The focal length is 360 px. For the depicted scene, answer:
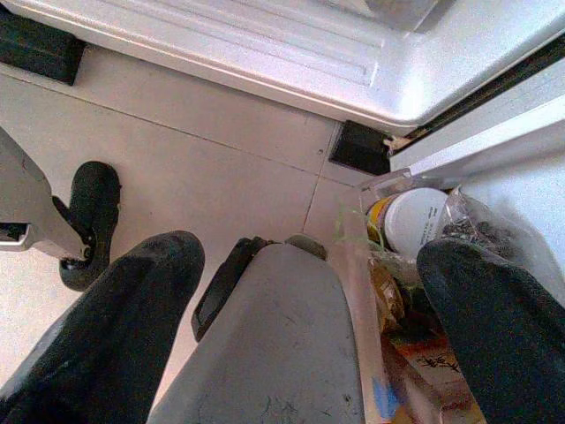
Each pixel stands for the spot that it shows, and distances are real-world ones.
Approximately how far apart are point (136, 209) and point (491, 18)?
0.52 metres

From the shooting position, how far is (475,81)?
322 mm

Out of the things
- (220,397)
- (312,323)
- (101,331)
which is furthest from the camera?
(312,323)

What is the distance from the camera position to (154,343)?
7.4 cm

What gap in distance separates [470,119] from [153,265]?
32.7cm

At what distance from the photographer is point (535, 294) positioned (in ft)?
0.23

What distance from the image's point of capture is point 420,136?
0.44 metres

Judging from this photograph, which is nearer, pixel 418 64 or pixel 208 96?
pixel 418 64

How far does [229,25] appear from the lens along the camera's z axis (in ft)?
1.55

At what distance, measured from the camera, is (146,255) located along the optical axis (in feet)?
0.26

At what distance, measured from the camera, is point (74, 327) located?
6.1 centimetres

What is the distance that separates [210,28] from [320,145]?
0.762 feet

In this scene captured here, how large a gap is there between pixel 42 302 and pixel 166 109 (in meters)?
0.35

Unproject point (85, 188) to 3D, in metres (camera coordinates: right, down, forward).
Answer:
(-0.304, -0.032, 0.549)

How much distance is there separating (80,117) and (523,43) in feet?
1.90

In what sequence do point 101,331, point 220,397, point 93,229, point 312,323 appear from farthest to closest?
point 93,229
point 312,323
point 220,397
point 101,331

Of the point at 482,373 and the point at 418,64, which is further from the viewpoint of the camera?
the point at 418,64

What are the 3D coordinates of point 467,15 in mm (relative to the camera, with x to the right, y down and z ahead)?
(189, -198, 362)

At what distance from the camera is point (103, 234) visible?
551 millimetres

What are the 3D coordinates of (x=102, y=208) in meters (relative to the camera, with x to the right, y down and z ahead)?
(-0.278, -0.001, 0.550)

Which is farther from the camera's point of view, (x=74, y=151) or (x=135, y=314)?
(x=74, y=151)

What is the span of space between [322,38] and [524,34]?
10.42 inches

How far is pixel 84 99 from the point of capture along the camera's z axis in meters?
0.56
